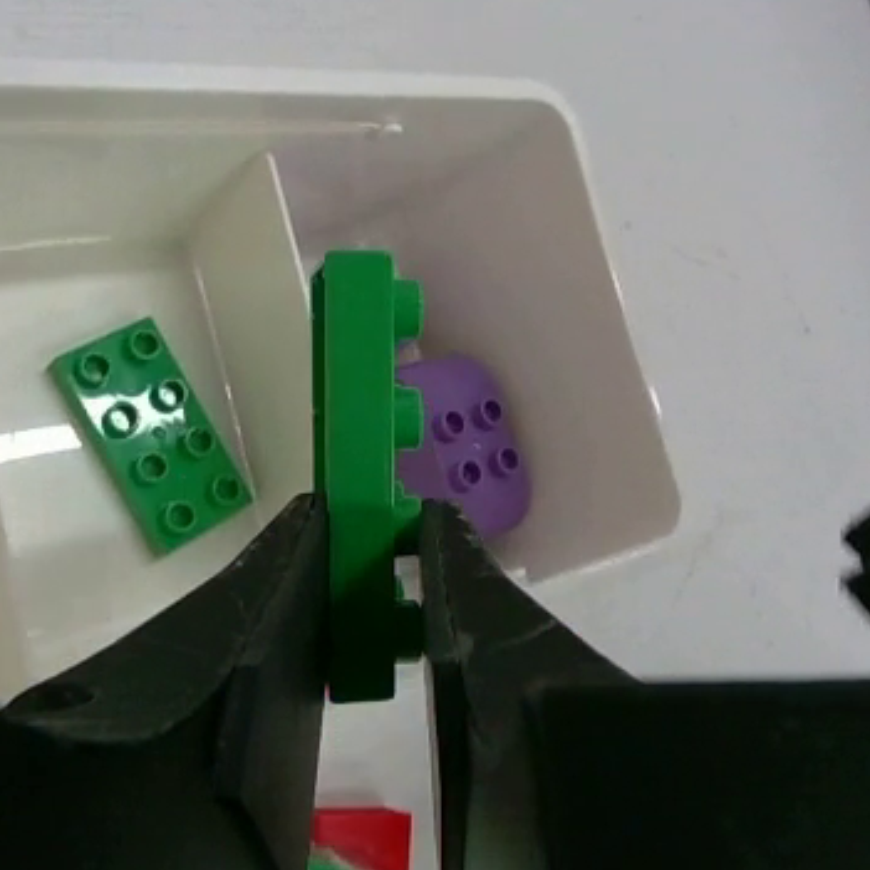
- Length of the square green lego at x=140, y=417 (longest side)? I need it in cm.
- Somewhere around 6.4 cm.
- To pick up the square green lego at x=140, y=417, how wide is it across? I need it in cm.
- The square green lego at x=140, y=417: about 3.3 cm.
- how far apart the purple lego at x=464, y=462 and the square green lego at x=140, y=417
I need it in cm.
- Close to 9.6 cm.
